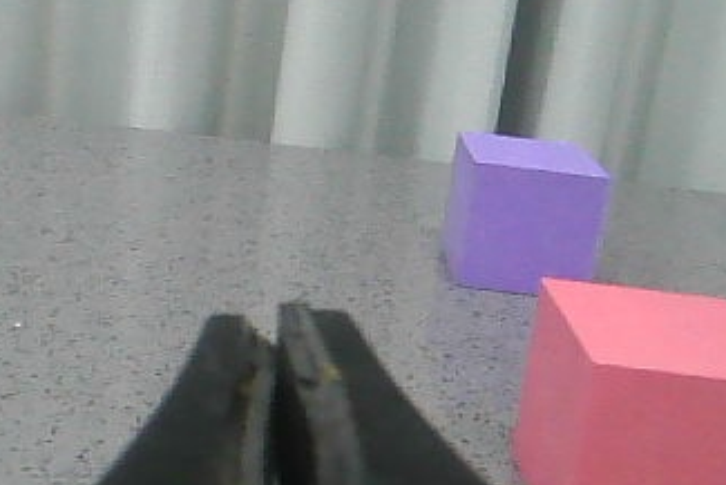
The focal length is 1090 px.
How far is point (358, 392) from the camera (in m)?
0.098
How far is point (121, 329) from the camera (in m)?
0.417
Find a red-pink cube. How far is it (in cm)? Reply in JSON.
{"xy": [664, 414], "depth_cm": 29.4}
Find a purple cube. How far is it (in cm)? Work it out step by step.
Pixel: (526, 217)
Edges: (516, 292), (535, 139)
Size in pixels = √((535 − 516)² + (292 − 139)²) = 154 px
Actual size ≈ 7.5 cm
Distance from the camera = focal length × actual size / size in pixels = 1090 × 7.5 / 154 = 53.1 cm
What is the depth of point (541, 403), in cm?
33.6
